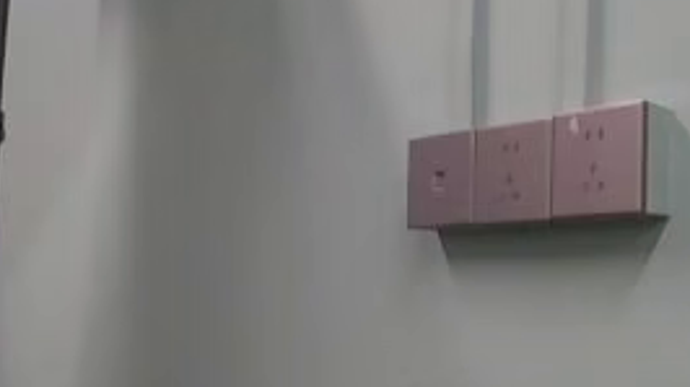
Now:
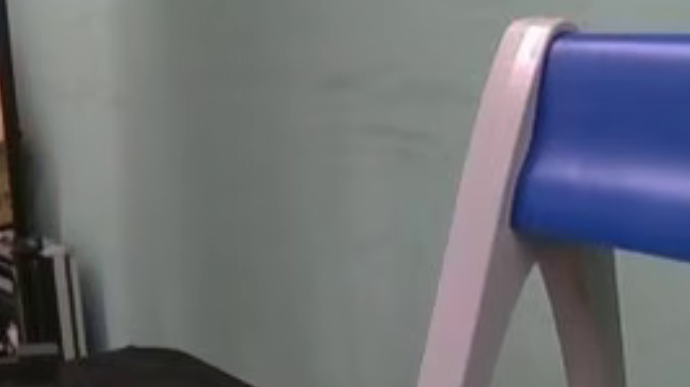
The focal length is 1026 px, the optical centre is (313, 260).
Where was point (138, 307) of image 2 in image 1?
out of view
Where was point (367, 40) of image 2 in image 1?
out of view
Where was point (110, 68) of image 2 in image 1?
out of view
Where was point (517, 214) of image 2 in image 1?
out of view
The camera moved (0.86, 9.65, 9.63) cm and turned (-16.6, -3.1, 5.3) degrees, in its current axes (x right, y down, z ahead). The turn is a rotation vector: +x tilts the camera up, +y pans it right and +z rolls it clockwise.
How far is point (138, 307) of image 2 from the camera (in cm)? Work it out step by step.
In image 1: out of view, so can't triangulate
Estimated depth: about 165.1 cm
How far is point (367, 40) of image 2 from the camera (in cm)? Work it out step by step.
In image 1: out of view, so can't triangulate
Estimated depth: about 104.5 cm
